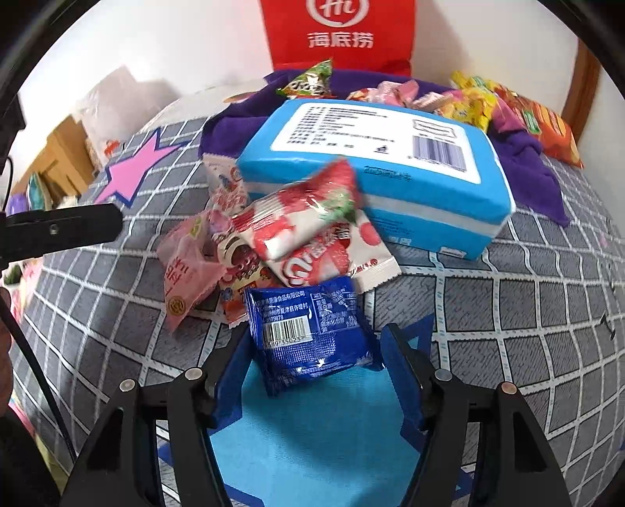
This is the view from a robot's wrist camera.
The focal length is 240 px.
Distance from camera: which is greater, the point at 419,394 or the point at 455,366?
the point at 455,366
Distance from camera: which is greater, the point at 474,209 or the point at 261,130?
the point at 261,130
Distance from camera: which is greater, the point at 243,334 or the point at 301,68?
the point at 301,68
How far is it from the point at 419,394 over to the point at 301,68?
41.7 cm
